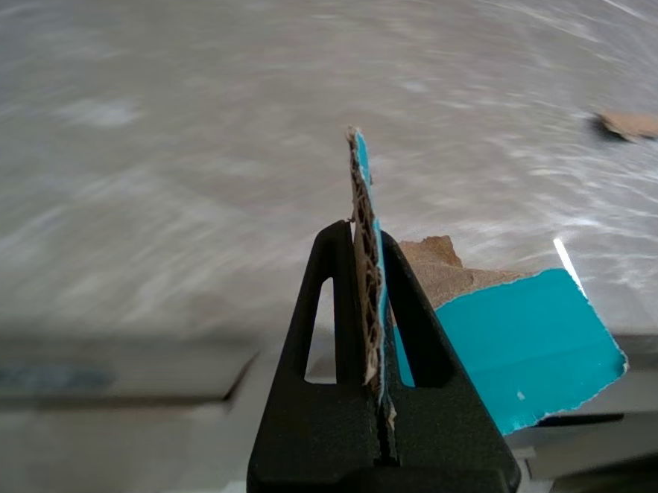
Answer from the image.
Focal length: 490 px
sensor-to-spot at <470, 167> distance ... 38 centimetres
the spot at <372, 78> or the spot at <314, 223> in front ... The spot at <314, 223>
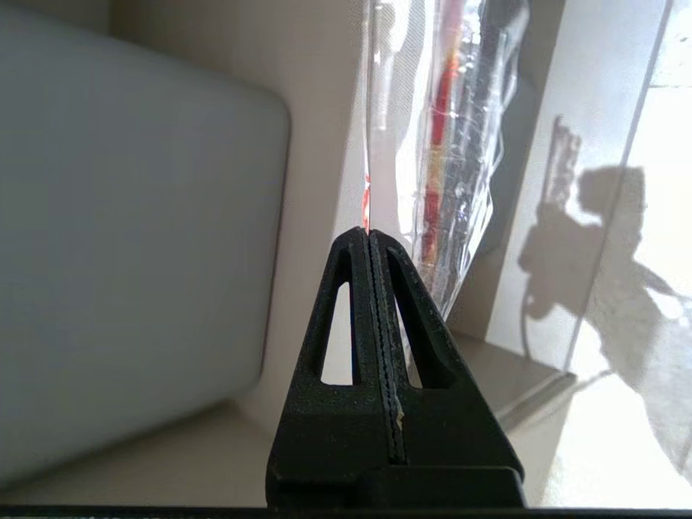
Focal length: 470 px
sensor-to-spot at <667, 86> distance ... 59 centimetres
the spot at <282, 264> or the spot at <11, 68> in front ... The spot at <11, 68>
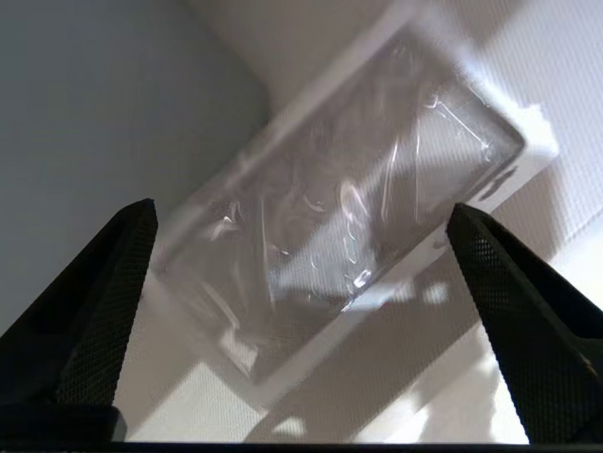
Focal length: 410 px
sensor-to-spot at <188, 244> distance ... 23 centimetres
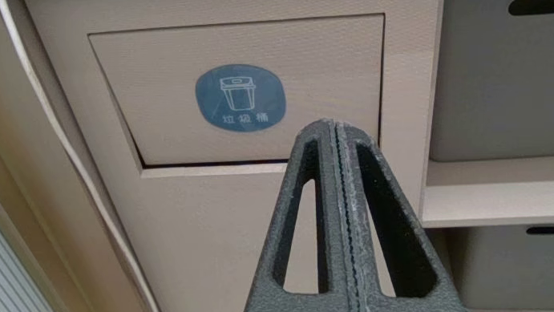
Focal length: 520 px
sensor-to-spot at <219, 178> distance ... 66 centimetres
